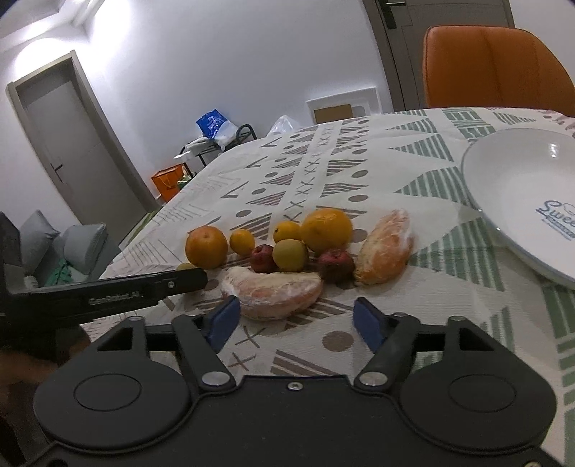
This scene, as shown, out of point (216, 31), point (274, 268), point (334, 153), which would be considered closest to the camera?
point (274, 268)

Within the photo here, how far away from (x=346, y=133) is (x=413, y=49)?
1.291 m

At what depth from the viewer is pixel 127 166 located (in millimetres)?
2242

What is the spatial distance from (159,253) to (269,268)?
0.179 meters

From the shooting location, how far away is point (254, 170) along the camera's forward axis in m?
0.398

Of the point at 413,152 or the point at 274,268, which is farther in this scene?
the point at 413,152

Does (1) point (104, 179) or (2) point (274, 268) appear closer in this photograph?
(2) point (274, 268)

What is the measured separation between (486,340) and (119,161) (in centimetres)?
291.1

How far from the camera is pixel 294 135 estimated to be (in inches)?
18.35

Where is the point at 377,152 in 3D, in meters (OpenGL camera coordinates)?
(0.098, 0.101, -0.298)

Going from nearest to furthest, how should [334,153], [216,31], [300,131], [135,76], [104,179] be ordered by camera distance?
[334,153], [300,131], [216,31], [135,76], [104,179]

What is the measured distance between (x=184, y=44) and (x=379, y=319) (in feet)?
7.037

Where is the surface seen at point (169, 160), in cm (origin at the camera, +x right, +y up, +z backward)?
(-119.4, 73.2, -227.5)

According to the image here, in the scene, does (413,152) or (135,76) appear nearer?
(413,152)

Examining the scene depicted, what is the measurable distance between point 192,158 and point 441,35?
77.07 inches

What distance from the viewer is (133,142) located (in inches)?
88.63

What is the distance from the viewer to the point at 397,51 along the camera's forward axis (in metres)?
1.167

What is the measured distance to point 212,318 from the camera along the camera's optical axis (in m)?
0.103

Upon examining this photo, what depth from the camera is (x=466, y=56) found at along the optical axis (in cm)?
44.0

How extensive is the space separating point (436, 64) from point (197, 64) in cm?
173.7

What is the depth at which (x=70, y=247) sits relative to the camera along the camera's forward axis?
132.3 cm

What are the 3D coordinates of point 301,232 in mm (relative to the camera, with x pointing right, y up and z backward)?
(5, 4, -208)

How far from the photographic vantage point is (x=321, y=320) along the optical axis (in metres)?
0.169
